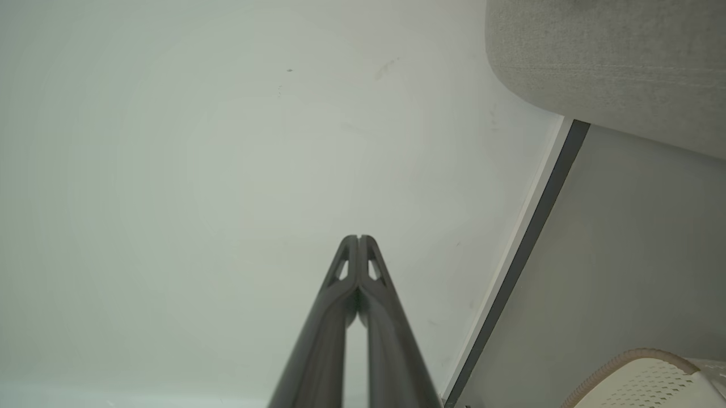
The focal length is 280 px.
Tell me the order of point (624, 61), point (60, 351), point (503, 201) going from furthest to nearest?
point (60, 351) > point (503, 201) > point (624, 61)

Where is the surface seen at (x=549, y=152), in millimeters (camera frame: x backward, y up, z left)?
(-552, 154, -392)

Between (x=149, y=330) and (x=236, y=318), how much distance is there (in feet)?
0.829

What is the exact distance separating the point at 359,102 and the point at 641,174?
49.8cm

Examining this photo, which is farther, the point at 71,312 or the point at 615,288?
the point at 71,312

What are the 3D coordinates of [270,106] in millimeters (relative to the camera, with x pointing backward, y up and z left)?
(-497, 219, 159)

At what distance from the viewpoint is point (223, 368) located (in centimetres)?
86.1

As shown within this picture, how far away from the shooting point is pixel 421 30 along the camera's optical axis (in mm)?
447

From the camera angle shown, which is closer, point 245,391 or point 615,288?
point 615,288

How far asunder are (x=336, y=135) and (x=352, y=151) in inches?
1.65

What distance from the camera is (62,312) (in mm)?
705

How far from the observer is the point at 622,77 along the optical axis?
0.574 feet

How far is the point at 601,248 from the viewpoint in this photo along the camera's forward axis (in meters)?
0.502

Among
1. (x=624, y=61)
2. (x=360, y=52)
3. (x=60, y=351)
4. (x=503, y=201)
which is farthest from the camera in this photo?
(x=60, y=351)

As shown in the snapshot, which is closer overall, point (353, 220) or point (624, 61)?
point (624, 61)

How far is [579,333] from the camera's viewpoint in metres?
0.536

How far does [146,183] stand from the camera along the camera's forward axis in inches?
21.83

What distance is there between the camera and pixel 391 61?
46.8 centimetres

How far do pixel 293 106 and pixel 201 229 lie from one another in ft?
1.127

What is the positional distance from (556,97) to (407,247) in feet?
1.448

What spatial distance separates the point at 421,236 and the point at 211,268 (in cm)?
51.1

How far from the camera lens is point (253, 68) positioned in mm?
466

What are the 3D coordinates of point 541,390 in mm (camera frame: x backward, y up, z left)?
(-619, -379, -426)
